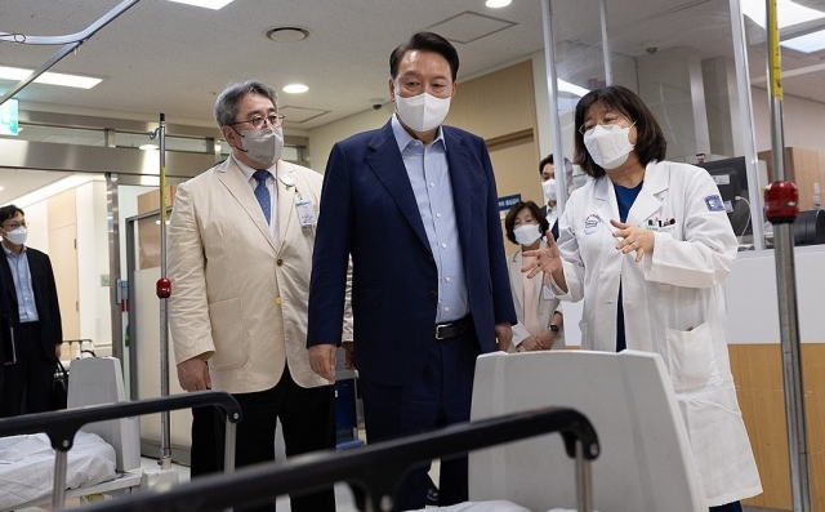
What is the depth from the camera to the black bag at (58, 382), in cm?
553.9
